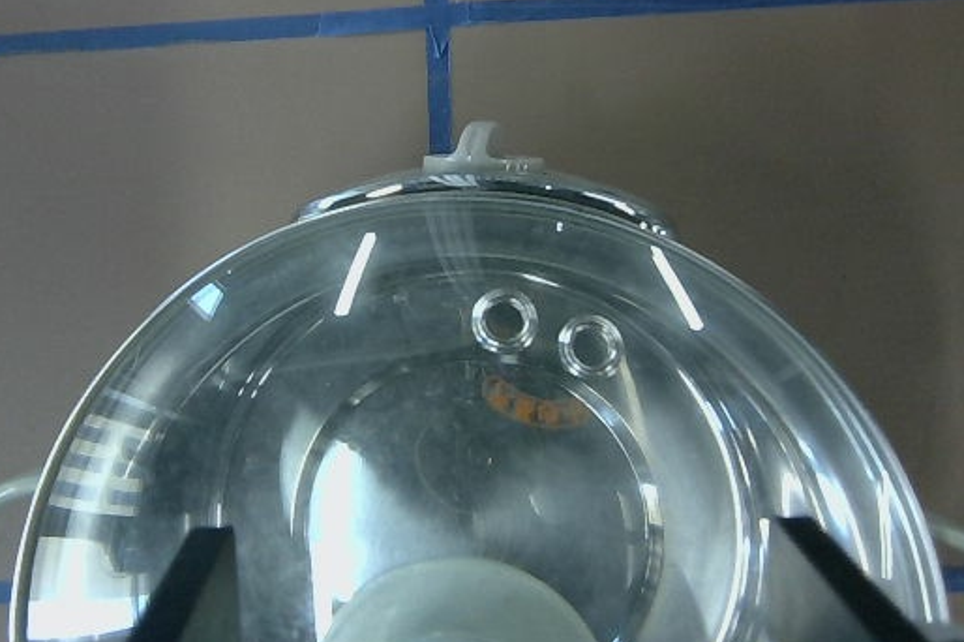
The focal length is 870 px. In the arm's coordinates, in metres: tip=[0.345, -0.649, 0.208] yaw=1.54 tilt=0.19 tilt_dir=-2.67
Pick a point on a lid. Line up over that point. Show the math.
Lid: pixel (486, 382)
Going straight down, the gripper lands at: (504, 430)
Offset right in the picture ≈ -0.005 m
Offset up in the picture ≈ 0.015 m
Picture right, in the arm's axes = (cos(yaw), sin(yaw)) = (cos(1.54), sin(1.54)) = (0.031, 1.000)
Picture up, in the arm's axes = (-sin(yaw), cos(yaw)) = (-1.000, 0.031)
Move = offset right × picture right + offset up × picture up = -0.005 × (0.031, 1.000) + 0.015 × (-1.000, 0.031) = (-0.015, -0.005) m
Goal = tip + move = (0.345, -0.649) + (-0.015, -0.005) = (0.330, -0.654) m
Distance to move = √((-0.015)² + (-0.005)²) = 0.016 m
Lined up to begin with (within 0.02 m)? 0.016 < 0.02, so yes
